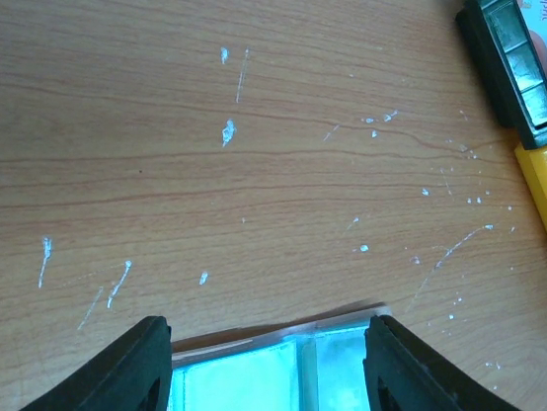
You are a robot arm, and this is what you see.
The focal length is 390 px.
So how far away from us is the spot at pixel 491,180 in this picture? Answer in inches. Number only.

12.3

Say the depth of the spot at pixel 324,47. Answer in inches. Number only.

8.8

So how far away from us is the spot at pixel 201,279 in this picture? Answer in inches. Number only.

7.1

